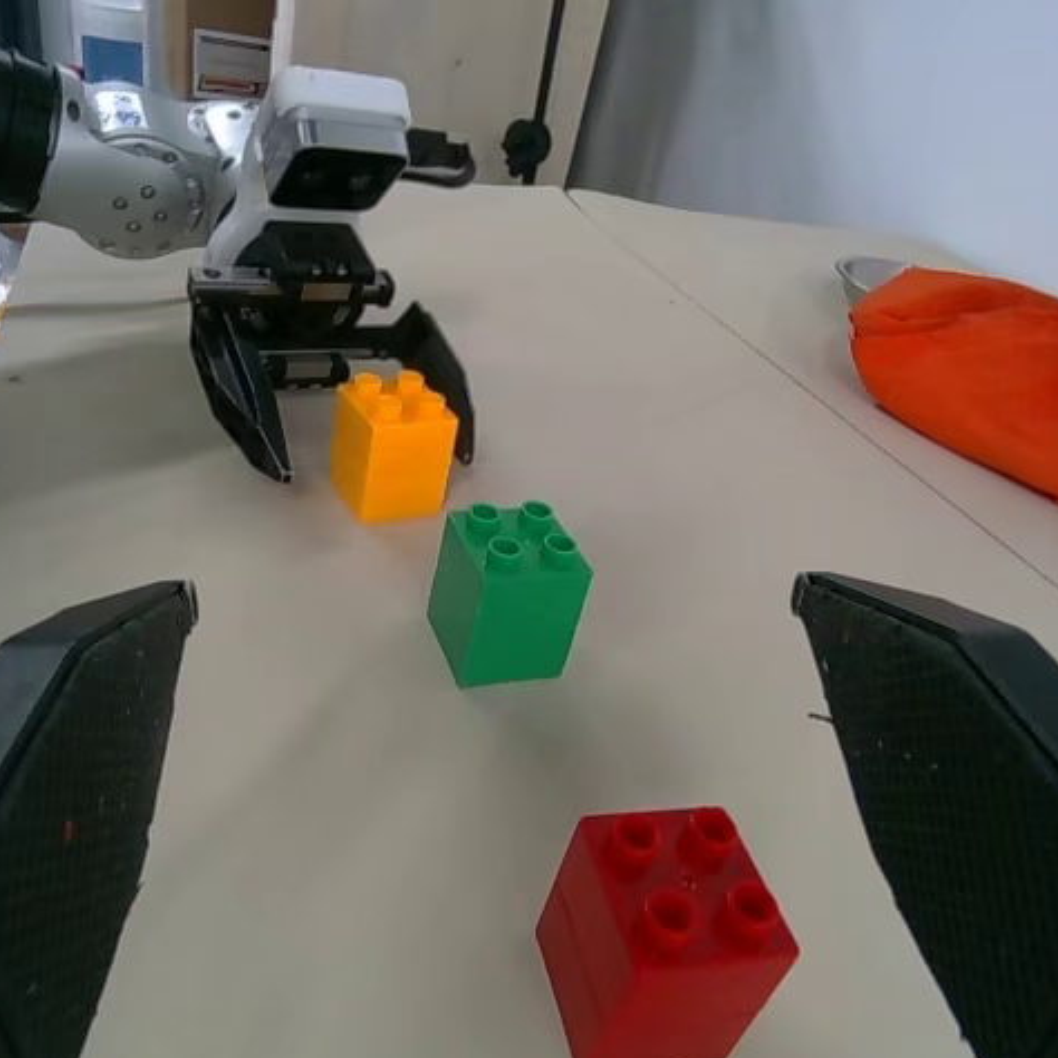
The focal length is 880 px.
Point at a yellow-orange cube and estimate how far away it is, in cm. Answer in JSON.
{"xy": [396, 429], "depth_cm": 28.7}
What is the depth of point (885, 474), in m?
0.419
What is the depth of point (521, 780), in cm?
22.5
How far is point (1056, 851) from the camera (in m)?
0.063
